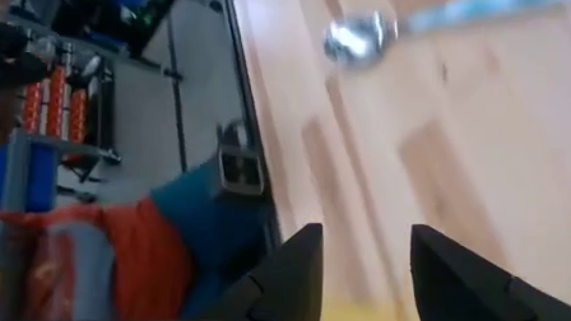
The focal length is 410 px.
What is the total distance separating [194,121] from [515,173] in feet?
7.843

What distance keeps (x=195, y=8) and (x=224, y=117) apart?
1023 millimetres

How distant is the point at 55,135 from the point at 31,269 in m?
3.056

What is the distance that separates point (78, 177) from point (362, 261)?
3.549m

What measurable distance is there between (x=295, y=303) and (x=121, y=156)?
11.507ft

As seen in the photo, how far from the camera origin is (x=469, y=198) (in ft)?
0.809

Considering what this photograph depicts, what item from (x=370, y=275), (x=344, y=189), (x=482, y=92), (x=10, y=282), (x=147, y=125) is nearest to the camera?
(x=482, y=92)

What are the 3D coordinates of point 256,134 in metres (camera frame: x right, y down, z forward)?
(-0.029, -0.027, 0.443)

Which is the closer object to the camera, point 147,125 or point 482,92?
point 482,92

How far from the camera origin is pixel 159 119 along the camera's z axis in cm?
289.2

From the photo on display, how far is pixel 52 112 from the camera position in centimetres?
345.8

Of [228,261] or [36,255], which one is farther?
[228,261]

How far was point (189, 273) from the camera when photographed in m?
0.781

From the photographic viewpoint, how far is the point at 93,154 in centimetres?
325.9

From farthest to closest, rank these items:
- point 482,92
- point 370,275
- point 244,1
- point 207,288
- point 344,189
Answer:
1. point 207,288
2. point 244,1
3. point 344,189
4. point 370,275
5. point 482,92

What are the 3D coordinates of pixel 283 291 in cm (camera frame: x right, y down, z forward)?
(0.0, 2.2, 6.9)

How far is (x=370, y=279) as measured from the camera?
0.293 m

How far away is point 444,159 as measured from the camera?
0.267m

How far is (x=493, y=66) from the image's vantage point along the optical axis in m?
0.252

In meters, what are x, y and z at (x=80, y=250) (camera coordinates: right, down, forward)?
(-0.322, 0.143, 0.683)

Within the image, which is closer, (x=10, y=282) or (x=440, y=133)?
(x=440, y=133)

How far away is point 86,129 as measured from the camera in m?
3.480

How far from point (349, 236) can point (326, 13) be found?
8.49 inches
